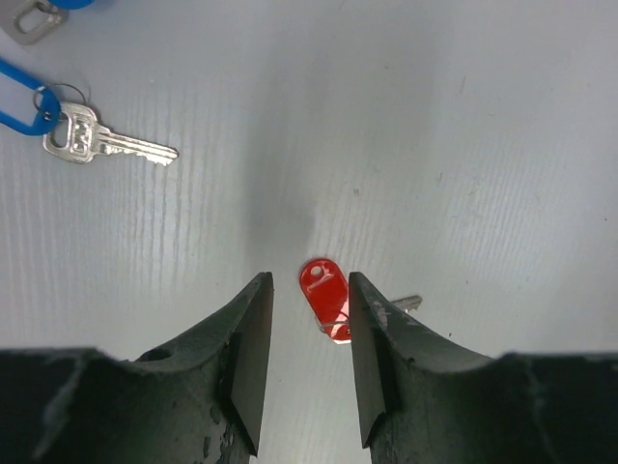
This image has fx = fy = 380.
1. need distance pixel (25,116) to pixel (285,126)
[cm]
10.5 cm.
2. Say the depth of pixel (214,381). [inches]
2.5 in.
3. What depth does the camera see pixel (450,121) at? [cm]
18.1 cm.
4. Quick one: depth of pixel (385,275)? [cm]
19.8 cm.
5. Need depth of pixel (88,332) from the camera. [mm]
182 mm.
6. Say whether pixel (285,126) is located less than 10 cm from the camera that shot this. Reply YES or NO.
NO.
